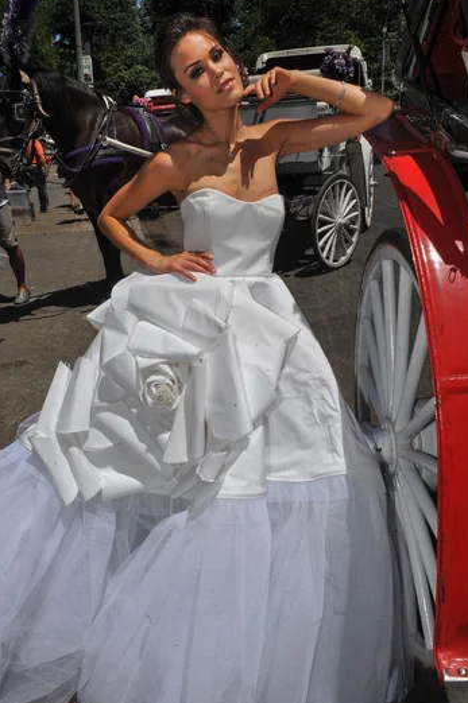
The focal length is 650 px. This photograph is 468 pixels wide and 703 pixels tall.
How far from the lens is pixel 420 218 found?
1.54 metres

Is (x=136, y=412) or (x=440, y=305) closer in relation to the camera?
(x=440, y=305)

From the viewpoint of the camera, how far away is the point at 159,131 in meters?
6.43

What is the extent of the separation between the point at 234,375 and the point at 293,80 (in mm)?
897

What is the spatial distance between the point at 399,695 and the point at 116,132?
5458 millimetres

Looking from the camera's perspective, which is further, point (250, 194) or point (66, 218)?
point (66, 218)

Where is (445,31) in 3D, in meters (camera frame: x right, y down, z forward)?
(0.77, -1.16, 2.34)

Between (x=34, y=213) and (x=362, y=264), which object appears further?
(x=34, y=213)

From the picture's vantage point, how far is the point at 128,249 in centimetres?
215

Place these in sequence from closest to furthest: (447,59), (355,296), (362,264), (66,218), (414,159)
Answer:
(414,159) < (447,59) < (355,296) < (362,264) < (66,218)

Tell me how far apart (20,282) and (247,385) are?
16.6ft

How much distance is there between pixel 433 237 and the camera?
1509mm

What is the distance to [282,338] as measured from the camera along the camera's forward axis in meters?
1.85

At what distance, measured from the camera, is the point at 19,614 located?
1.92 m

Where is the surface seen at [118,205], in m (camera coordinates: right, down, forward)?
(-0.39, -0.50, 2.19)

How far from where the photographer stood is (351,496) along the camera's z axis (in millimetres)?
1811

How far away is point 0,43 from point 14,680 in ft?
18.5

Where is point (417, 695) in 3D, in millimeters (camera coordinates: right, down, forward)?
(558, 1049, 1997)

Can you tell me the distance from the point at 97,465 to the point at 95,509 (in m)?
0.15

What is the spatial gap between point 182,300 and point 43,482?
760 mm

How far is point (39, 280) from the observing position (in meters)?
7.30

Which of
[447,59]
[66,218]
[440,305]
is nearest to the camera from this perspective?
[440,305]

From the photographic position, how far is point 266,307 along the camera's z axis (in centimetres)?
201
